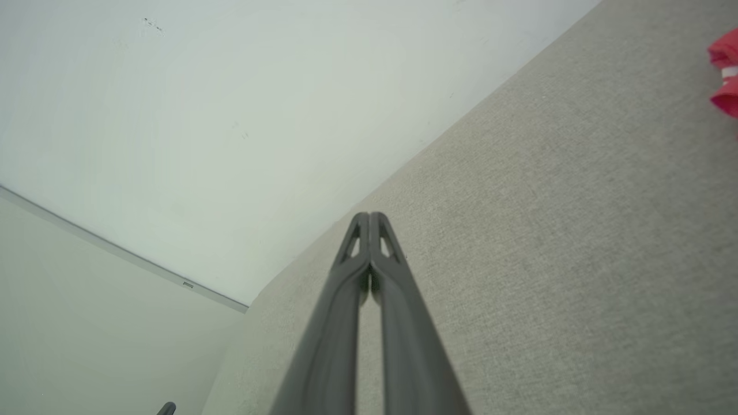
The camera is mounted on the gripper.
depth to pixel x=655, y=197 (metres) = 0.162
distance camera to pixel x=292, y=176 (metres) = 0.727
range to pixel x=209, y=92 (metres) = 0.599
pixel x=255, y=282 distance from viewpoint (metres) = 1.032
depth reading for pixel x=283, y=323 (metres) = 0.464
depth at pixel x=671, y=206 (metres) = 0.153
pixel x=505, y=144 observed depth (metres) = 0.291
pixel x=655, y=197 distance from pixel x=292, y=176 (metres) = 0.678
